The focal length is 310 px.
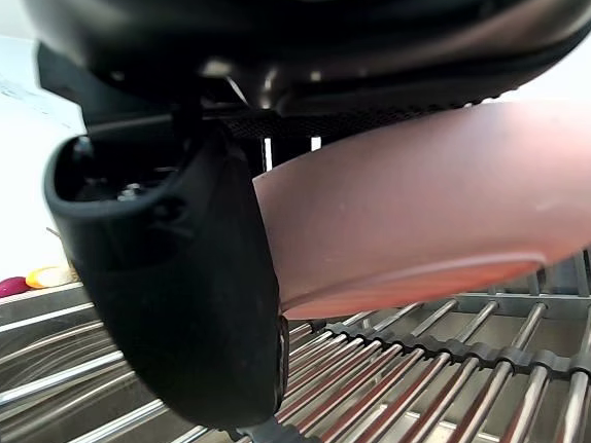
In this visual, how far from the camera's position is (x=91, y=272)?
49mm

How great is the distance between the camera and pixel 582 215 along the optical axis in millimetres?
73

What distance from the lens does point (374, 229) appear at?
76 mm

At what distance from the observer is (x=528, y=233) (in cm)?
7.4

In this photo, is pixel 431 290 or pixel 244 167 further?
pixel 431 290

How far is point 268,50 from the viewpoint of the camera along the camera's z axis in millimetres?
45

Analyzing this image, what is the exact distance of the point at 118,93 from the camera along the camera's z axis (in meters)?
0.051

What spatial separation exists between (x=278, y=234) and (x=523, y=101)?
0.066 meters

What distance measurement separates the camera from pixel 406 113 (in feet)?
0.232

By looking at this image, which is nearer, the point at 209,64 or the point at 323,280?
the point at 209,64

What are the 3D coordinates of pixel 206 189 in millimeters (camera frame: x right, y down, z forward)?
(-14, -5, 50)

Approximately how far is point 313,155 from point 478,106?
42 millimetres

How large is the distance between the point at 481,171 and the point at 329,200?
0.119ft

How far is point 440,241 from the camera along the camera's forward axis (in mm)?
75

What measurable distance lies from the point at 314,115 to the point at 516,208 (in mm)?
53

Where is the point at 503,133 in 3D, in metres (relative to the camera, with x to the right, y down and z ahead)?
(0.048, -0.021, 0.071)

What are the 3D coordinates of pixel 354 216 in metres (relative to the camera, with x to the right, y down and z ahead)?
(0.014, -0.001, 0.077)

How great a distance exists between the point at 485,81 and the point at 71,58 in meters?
0.067

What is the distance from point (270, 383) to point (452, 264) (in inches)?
2.04

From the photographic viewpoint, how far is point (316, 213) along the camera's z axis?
7.8cm
